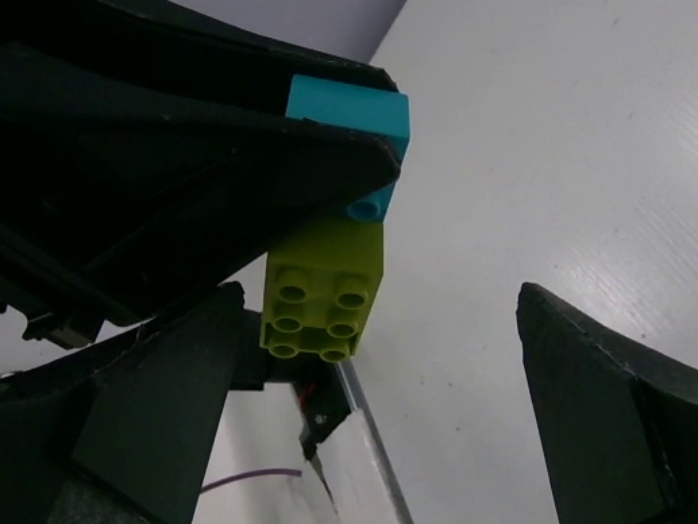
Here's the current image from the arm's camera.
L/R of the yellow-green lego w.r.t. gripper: left
